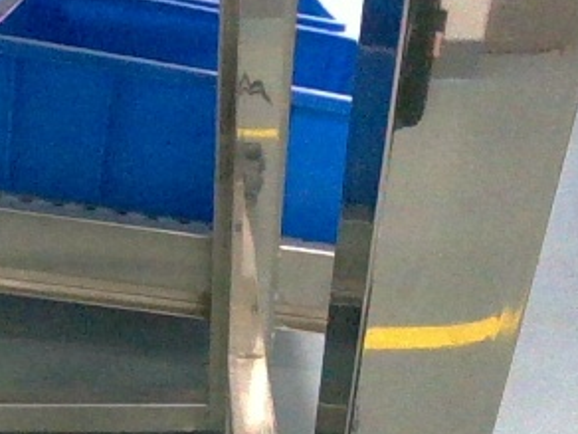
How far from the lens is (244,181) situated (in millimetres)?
714

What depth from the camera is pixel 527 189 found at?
0.18m

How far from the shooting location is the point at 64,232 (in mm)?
824

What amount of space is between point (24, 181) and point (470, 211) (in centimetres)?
74.9

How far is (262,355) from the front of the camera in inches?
30.53

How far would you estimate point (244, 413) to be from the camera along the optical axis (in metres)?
0.71

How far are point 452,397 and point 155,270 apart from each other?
681 millimetres

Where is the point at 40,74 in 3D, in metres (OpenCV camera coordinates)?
(-0.254, -0.146, 0.804)

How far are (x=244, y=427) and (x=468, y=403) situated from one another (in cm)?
52.3

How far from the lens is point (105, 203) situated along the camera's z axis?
0.88 metres

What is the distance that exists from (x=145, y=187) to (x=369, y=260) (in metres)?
0.71

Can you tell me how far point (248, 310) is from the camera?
0.76 meters

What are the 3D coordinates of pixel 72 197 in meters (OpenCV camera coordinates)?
(-0.242, -0.023, 0.870)

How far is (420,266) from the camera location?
187 mm

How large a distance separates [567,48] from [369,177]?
0.150ft

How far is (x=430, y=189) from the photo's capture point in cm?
18.0

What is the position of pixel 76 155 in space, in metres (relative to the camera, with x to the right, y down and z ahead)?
(-0.231, -0.067, 0.850)
